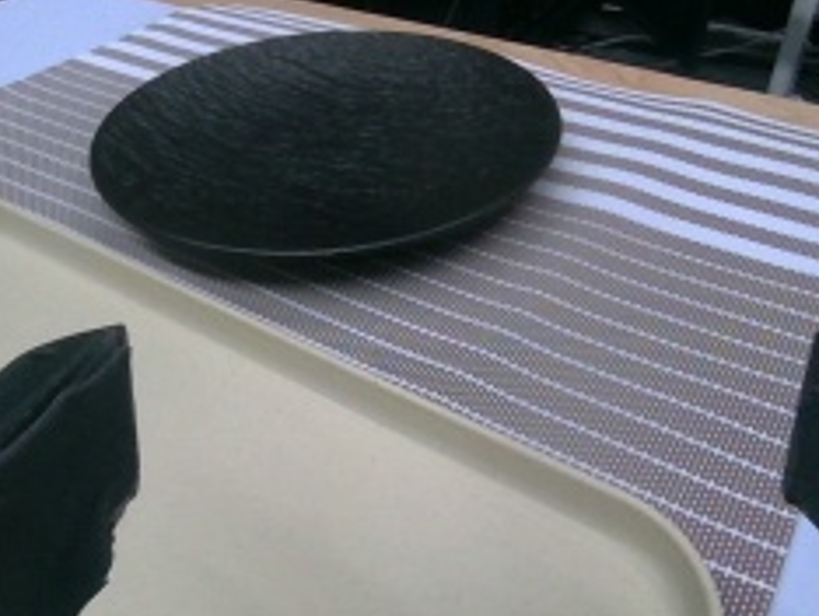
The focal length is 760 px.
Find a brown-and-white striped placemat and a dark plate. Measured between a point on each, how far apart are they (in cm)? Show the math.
Brown-and-white striped placemat: pixel (610, 323), depth ≈ 26.7 cm
Dark plate: pixel (337, 141), depth ≈ 35.6 cm
Difference in the image plane ≈ 13.2 cm
Depth difference = 35.6 - 26.7 = 8.9 cm
Total distance = sqrt(difference in the image plane^2 + depth difference^2) = sqrt(13.2^2 + 8.9^2) = 15.9 cm
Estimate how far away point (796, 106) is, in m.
0.42
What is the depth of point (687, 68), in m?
1.64
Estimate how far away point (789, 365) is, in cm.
24.8
